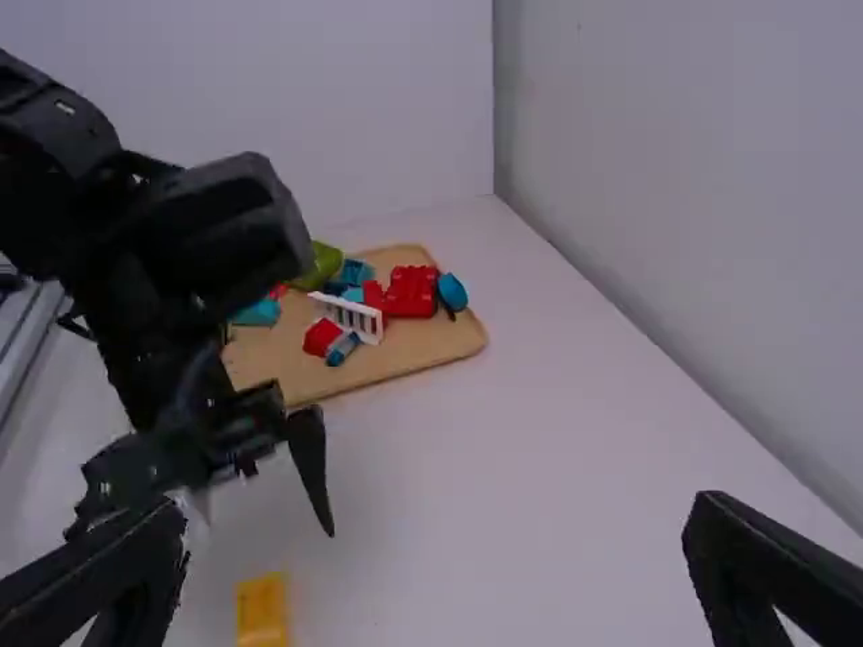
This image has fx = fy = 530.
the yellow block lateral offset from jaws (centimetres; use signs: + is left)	+11.9
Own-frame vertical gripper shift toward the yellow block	down
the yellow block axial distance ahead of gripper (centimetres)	17.4
